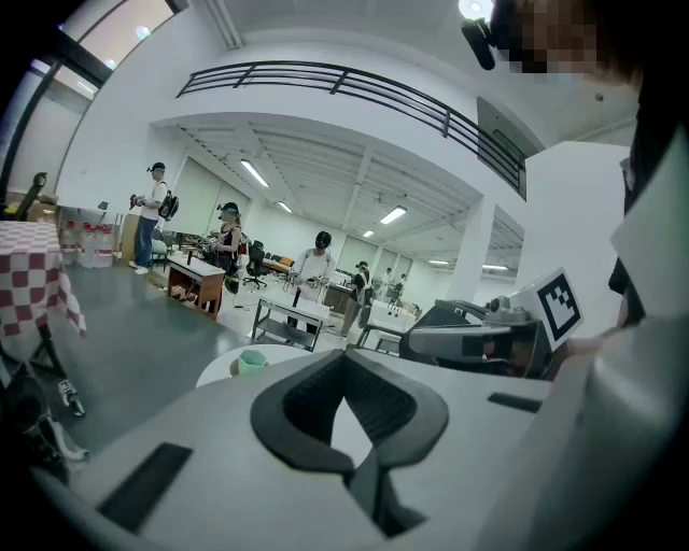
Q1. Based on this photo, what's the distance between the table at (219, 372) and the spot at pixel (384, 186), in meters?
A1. roughly 3.19m

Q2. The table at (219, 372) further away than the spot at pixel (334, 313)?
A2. no

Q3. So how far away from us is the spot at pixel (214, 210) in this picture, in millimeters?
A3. roughly 3930mm

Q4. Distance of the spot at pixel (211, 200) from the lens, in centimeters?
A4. roughly 365cm

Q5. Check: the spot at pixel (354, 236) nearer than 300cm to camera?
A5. no

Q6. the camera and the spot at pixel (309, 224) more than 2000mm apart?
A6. yes

